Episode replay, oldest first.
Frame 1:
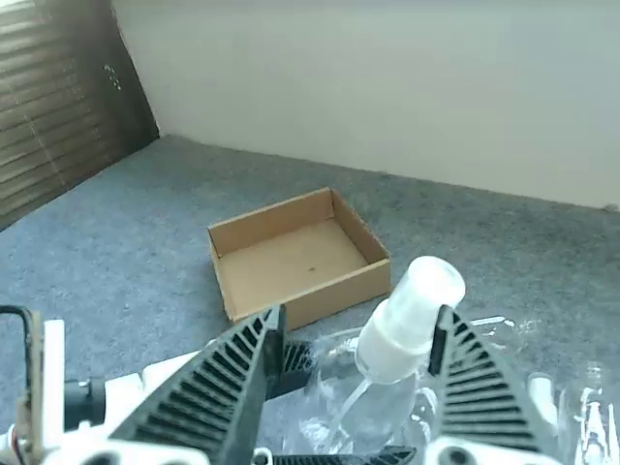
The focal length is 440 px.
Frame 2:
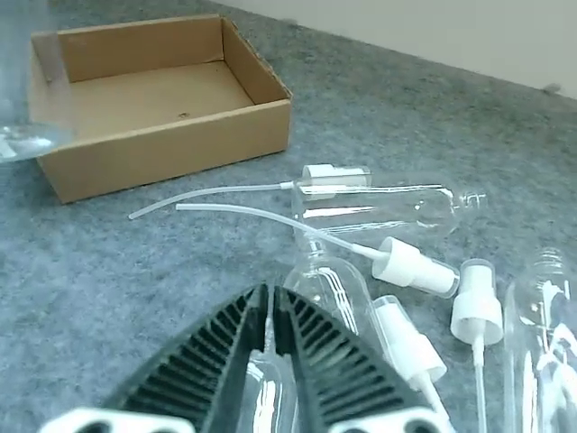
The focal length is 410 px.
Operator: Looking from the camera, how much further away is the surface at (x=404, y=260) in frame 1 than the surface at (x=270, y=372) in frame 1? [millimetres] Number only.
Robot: 344
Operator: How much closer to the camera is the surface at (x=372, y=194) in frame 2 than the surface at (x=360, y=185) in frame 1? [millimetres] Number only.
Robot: 313
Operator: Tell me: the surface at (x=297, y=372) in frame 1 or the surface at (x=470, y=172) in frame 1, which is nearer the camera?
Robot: surface at (x=297, y=372) in frame 1
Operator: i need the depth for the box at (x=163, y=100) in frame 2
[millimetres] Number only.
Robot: 332
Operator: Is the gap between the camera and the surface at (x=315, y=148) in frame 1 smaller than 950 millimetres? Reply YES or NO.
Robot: YES
